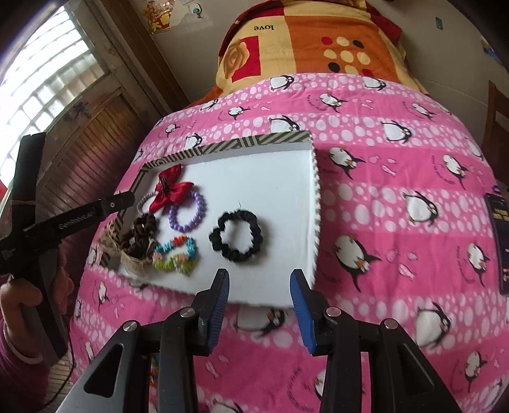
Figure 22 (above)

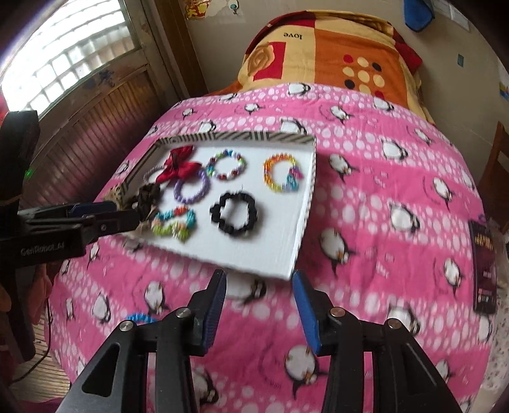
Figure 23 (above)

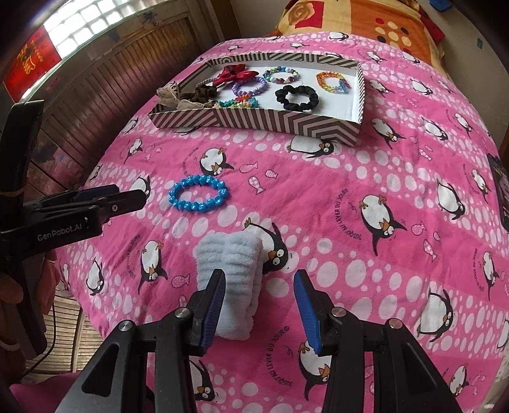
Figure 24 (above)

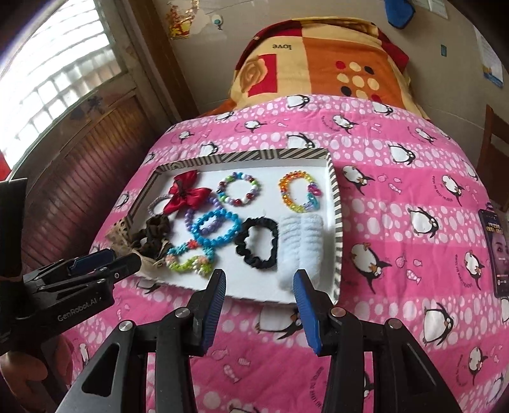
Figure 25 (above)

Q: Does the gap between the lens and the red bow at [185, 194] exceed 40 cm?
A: no
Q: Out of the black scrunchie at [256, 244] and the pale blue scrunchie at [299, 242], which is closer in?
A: the pale blue scrunchie
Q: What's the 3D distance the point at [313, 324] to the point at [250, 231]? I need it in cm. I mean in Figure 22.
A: 15.8 cm
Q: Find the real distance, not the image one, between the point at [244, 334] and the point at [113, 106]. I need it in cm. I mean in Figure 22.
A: 72.7 cm
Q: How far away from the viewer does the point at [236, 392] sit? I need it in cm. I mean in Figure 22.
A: 14.8 cm
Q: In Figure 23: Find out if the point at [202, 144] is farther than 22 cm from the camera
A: yes
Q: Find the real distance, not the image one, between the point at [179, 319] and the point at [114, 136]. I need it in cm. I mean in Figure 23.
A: 66.5 cm
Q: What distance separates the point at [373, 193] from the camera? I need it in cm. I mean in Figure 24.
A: 17.2 cm
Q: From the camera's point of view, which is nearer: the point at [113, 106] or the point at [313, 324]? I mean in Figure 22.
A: the point at [313, 324]
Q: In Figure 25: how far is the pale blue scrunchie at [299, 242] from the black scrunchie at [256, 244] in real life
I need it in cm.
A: 6.8 cm
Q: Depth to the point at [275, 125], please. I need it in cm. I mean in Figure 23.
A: 34.1 cm
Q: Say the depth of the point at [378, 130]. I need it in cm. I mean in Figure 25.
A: 29.6 cm
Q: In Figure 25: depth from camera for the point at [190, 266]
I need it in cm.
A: 23.7 cm
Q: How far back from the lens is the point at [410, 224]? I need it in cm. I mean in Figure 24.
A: 15.0 cm
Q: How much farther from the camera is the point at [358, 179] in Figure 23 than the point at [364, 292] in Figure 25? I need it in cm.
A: 8.1 cm
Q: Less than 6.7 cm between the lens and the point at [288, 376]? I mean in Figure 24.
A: no
